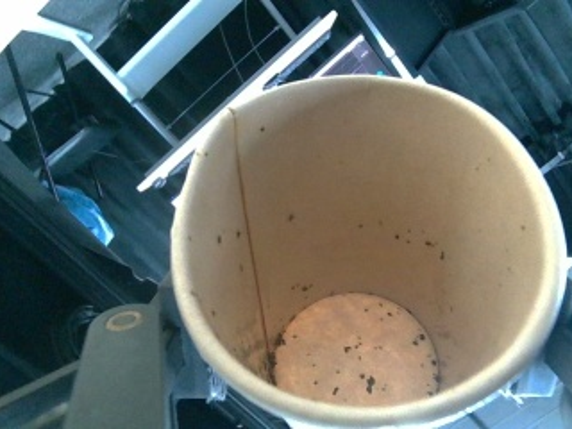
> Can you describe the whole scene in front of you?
I'm looking down into an open paper cup with a tan inside, a seam down one side and dark specks on its walls and bottom. Behind it is a dark, cluttered area with pale bars or edges and something blue on the left. A dark grey piece with a rounded end shows at the lower left.
> does the spot at pixel (134, 285) sit further than 20 inches away from the lens
Return a boolean.
True
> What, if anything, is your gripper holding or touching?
It appears to be a paper cup.
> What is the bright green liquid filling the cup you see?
There is no green liquid in the cup; it holds only scattered dark specks.
> Determine whether the spot at pixel (361, 176) is positioned farther from the camera than the spot at pixel (519, 272). Return a boolean.
True
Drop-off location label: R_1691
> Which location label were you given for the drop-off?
R_1691
> Compare the spot at pixel (42, 326) with the spot at pixel (8, 133): which one is closer to the camera?
The spot at pixel (42, 326).
> Estimate the distance between the camera and the brown paper cup at (363, 251). [inches]
6.1 inches.
